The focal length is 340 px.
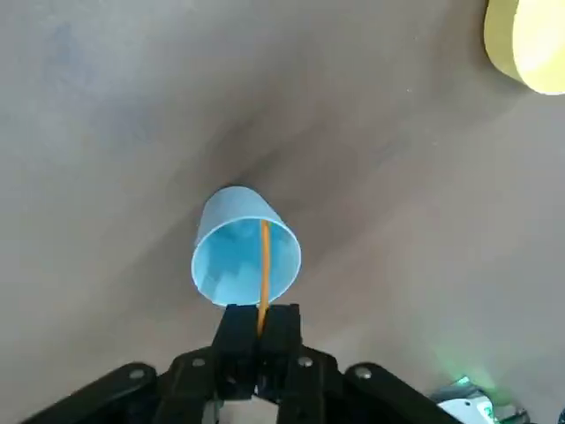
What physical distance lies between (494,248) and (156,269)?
38.1 centimetres

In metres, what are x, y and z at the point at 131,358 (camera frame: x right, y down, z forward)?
(-0.162, 0.151, 0.359)

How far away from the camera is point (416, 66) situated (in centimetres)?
28.2

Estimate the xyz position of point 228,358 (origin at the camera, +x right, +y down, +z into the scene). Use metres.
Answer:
(-0.018, 0.045, 0.107)

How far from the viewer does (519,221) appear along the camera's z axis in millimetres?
394

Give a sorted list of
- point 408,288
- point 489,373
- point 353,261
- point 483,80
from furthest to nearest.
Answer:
point 489,373 > point 408,288 > point 353,261 > point 483,80

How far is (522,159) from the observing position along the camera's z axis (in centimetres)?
35.3

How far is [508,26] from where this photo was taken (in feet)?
0.811

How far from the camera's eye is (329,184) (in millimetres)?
315

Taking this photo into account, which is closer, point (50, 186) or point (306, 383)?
point (306, 383)

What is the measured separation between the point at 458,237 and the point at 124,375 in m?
0.377

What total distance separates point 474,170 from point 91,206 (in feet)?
1.177

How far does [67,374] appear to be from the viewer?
34.9 cm

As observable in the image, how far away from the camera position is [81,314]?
320 mm

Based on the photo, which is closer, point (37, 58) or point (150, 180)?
point (37, 58)

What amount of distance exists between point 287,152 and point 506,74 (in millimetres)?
211

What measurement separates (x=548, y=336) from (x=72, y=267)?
0.654 metres

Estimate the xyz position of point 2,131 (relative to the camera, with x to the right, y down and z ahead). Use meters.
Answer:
(-0.198, -0.059, 0.237)

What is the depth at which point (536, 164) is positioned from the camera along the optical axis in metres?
0.361

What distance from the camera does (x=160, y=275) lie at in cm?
31.9

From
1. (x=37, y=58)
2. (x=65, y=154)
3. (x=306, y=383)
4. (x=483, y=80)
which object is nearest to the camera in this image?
(x=306, y=383)

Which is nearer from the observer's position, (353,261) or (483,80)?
(483,80)

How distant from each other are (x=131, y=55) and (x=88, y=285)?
20.3 cm
